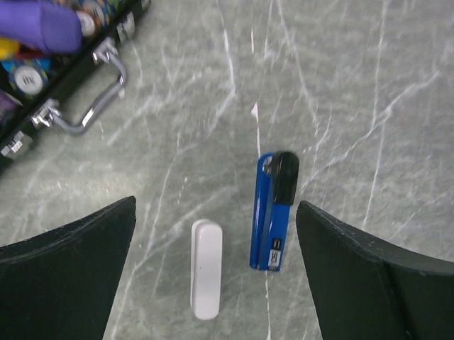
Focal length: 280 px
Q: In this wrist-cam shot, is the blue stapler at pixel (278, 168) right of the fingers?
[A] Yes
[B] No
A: [A] Yes
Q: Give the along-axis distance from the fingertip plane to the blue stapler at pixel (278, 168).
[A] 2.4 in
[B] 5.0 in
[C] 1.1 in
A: [B] 5.0 in
